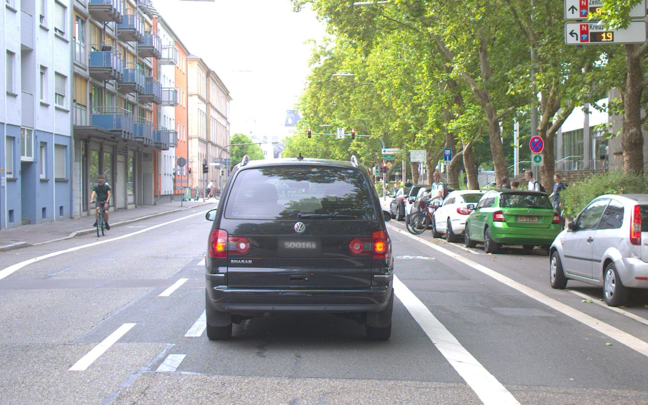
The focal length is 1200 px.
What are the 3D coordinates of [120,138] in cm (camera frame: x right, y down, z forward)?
(-997, -313, 5860)

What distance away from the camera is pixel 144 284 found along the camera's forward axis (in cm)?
1732

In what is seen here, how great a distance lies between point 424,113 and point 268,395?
2530 inches

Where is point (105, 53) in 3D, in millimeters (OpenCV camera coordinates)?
(-9785, -6604, 53435)

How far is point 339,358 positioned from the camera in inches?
409

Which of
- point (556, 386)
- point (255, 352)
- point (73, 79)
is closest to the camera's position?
point (556, 386)

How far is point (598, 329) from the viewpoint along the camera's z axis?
42.0ft

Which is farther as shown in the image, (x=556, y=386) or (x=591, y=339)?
(x=591, y=339)

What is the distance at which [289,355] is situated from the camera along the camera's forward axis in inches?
413

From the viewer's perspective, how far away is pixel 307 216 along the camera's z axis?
10.3 metres

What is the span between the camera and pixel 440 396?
871 cm

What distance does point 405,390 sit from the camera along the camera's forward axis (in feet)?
29.0

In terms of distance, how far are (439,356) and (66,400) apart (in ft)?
11.8

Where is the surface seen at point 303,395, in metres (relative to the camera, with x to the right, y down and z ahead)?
(-0.15, 1.36, 8.52)

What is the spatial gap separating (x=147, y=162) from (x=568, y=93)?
125 ft

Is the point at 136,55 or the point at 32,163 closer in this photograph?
the point at 32,163

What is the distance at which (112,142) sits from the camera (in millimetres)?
57138

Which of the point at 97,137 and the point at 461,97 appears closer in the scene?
the point at 97,137

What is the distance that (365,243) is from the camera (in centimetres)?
1026

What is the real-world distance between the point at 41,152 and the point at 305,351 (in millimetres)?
33474

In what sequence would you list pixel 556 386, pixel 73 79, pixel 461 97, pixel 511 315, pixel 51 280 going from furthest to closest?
pixel 461 97
pixel 73 79
pixel 51 280
pixel 511 315
pixel 556 386

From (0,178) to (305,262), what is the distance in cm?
2932

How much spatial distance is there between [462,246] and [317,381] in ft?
65.4
